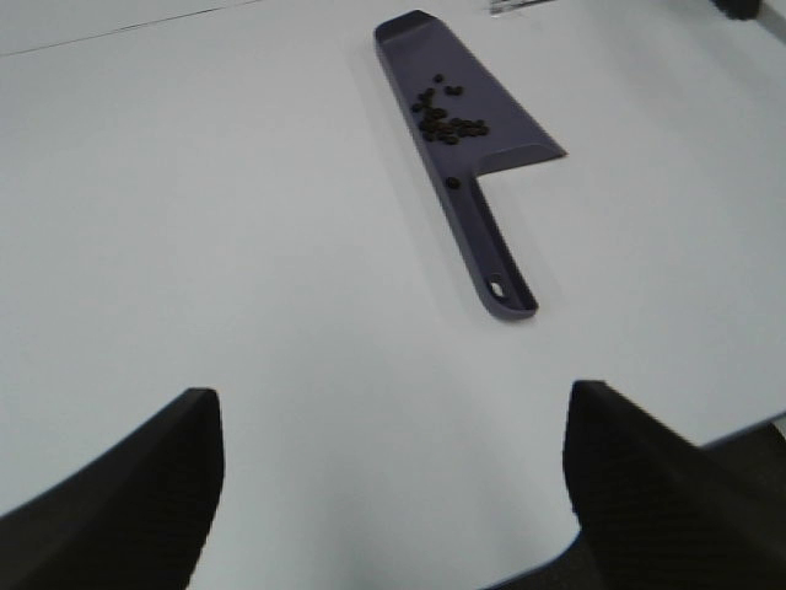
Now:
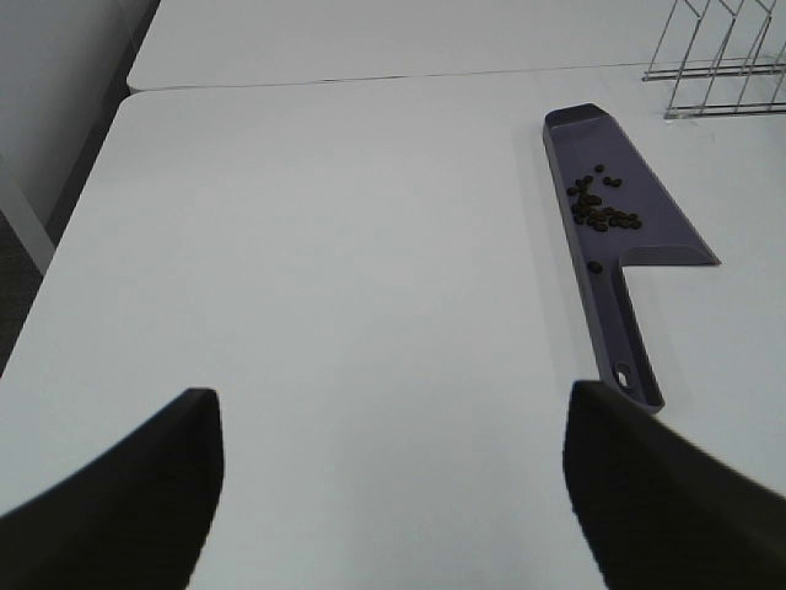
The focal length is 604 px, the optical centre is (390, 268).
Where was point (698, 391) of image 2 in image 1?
[565, 284]
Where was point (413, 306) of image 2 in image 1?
[278, 264]
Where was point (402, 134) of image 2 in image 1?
[227, 75]
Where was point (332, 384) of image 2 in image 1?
[208, 368]
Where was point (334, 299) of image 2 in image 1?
[191, 275]
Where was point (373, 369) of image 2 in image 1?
[250, 341]
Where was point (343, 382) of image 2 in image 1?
[220, 363]
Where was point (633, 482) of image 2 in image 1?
on the gripper
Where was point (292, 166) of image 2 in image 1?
[108, 134]
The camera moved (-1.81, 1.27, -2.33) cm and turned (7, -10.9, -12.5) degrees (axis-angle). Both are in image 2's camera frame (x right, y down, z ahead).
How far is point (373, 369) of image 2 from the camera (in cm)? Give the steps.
Match in image 1: (250, 341)
Lens distortion: small
Without the rotation = (250, 341) rotated by (-7, 10.9, 12.5) degrees = (345, 394)
Parallax in x = 345 - 373 = -28 px
Pixels from centre = 345 - 390 = -45 px
Depth = (focal length · move right - pixels from centre · move ahead) / parallax = (604 · (-1.81) - (-45) · (-2.33)) / (-28) = (-1093.24 - 104.85) / (-28) = -1198.09 / (-28) = 42.8 cm
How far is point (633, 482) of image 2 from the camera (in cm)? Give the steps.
Match in image 1: it moves with the camera, so can't triangulate
Depth by eye ≈ 9.3 cm
